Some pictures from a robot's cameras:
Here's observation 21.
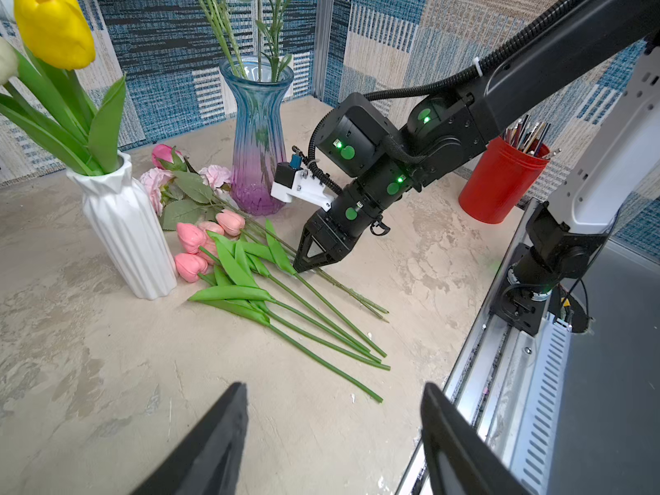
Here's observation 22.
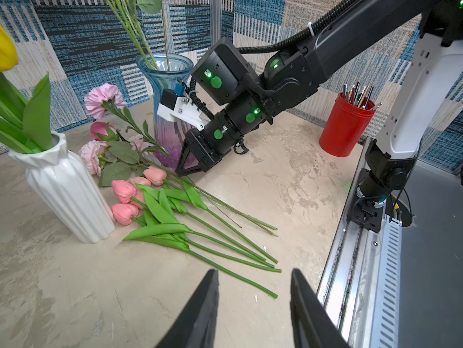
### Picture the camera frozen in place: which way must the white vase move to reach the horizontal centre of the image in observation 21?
right

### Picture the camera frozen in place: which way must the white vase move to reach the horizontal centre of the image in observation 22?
right

